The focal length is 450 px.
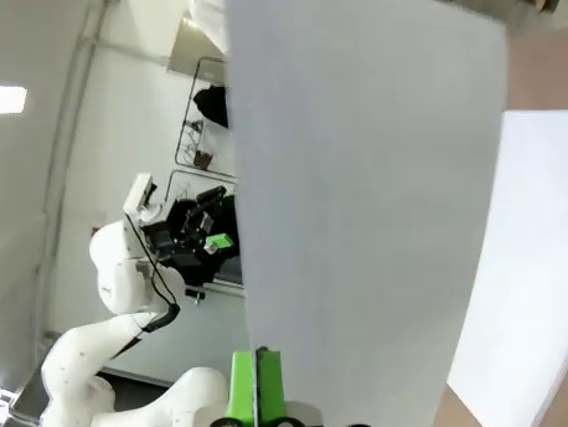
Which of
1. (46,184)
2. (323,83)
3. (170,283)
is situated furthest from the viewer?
(46,184)

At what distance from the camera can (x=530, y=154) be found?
0.40 metres

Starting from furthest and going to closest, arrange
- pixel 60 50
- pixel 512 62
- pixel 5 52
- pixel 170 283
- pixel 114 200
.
pixel 114 200 > pixel 60 50 > pixel 5 52 > pixel 170 283 > pixel 512 62

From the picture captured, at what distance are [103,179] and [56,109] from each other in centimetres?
94.1

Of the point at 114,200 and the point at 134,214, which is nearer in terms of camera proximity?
the point at 134,214

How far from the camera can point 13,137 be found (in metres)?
2.99

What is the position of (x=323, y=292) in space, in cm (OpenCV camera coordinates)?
(1.4, 2.7, 15.2)

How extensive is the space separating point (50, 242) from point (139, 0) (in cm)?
273.0

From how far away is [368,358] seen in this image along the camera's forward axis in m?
0.17

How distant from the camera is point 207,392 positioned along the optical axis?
33.12 inches

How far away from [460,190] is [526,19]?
203.2 cm

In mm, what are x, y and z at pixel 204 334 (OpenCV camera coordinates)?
(-889, 1351, 4828)

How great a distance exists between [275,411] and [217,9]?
215.8cm

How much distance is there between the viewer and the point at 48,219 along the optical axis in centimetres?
423.7

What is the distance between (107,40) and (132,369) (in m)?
3.72

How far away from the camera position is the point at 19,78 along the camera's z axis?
282.2 centimetres

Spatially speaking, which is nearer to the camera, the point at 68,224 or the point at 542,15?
the point at 542,15

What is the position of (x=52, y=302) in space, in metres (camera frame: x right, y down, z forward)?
(-2.684, 1.009, 4.652)

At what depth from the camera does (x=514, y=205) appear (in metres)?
0.41

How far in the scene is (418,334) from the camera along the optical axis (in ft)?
0.57

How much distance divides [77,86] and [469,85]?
4.61m

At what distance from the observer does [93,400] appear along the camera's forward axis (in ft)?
2.99

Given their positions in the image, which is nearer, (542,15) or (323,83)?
(323,83)
